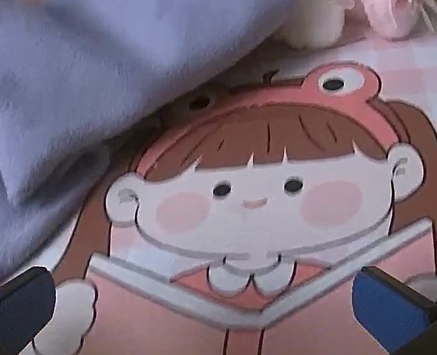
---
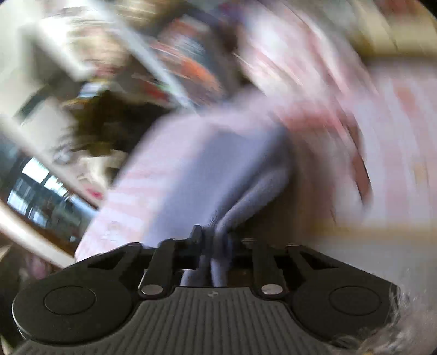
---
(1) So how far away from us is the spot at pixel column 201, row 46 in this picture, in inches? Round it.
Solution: Approximately 15 inches.
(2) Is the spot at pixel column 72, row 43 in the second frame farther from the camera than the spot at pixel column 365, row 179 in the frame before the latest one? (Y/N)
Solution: Y.
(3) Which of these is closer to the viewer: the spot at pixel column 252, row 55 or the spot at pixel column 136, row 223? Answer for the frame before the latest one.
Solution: The spot at pixel column 136, row 223.
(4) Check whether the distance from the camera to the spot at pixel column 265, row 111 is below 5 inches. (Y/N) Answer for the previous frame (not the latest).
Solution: N.
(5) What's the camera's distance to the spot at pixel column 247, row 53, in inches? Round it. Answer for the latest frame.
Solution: Approximately 14 inches.
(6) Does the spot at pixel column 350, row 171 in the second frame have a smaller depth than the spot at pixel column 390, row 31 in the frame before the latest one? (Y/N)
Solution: Y.
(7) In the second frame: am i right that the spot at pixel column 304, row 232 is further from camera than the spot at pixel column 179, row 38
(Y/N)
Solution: N.
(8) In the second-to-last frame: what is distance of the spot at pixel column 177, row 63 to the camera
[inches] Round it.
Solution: Approximately 10 inches.
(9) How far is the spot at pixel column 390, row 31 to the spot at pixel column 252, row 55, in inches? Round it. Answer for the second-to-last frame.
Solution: Approximately 4 inches.
